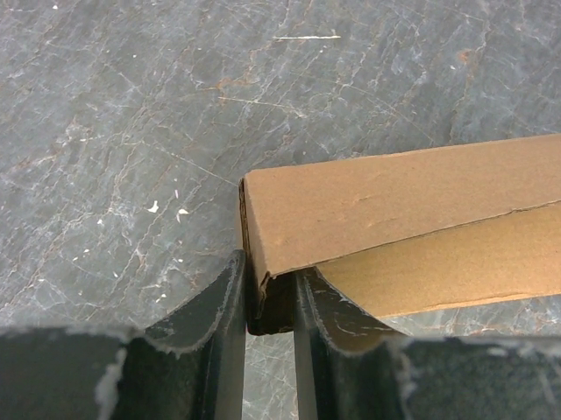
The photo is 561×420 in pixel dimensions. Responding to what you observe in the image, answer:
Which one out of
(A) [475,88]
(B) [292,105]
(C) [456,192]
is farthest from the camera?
(A) [475,88]

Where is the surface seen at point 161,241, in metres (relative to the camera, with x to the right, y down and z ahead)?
(-0.101, 0.026, 0.319)

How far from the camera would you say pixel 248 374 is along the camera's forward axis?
0.978 feet

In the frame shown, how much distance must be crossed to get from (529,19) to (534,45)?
0.114 ft

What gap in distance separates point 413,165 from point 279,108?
9.45 inches

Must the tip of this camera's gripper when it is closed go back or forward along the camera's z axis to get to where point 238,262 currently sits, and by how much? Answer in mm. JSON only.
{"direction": "back", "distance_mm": 21}

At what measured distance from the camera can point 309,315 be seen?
8.7 cm

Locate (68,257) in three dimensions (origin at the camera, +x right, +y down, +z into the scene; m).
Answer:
(-0.175, 0.039, 0.308)

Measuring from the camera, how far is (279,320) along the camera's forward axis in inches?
4.98

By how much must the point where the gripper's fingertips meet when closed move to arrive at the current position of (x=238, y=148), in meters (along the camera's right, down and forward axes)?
(-0.034, -0.076, 0.199)

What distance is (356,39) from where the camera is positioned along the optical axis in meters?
0.39

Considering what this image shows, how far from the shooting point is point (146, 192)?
1.078 ft

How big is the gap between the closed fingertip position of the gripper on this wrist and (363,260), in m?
0.04

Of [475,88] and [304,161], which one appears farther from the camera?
[475,88]

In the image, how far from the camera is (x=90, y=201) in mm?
322

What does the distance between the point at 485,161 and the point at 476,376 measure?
12.7 centimetres

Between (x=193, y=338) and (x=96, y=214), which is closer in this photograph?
(x=193, y=338)

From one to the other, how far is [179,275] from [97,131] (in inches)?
5.96

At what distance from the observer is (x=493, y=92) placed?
39.3 centimetres

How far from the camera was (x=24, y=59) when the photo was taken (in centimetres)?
35.0

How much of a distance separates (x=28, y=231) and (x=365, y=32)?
14.66 inches

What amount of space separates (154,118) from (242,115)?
81 millimetres

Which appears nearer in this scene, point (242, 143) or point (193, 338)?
point (193, 338)

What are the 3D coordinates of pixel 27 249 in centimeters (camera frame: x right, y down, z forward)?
(-20.8, 3.3, 30.6)

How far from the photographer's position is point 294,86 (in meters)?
0.37

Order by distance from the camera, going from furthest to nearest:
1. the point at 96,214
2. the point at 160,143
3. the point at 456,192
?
the point at 160,143 > the point at 96,214 > the point at 456,192

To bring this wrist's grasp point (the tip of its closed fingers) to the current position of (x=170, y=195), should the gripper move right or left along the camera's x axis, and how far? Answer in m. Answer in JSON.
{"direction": "left", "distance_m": 0.092}
